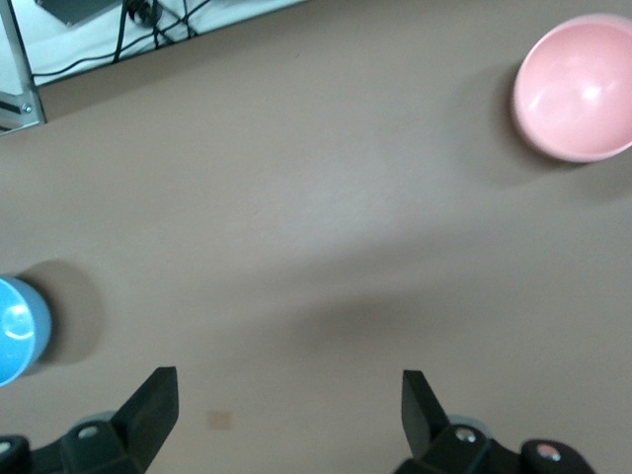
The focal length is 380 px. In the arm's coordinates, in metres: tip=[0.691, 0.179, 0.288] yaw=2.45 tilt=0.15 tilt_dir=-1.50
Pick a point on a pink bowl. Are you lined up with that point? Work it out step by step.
Pink bowl: at (579, 87)
Where the gripper would land: (333, 287)
Gap right in the image ~ 0.266 m
Gap up in the image ~ 0.214 m
Image right, in the arm's axes = (cos(yaw), sin(yaw)) = (cos(2.45), sin(2.45)) = (-0.770, 0.638)
Image up, in the arm's axes = (-sin(yaw), cos(yaw)) = (-0.638, -0.770)
Move = gap right * image right + gap up * image up = 0.266 * (-0.770, 0.638) + 0.214 * (-0.638, -0.770) = (-0.341, 0.005) m
Target = tip + move = (0.691, 0.179) + (-0.341, 0.005) = (0.350, 0.184) m
Distance to move = sqrt((-0.341)**2 + 0.005**2) = 0.341 m
Lined up (within 0.02 m)? 0.341 >= 0.02, so no
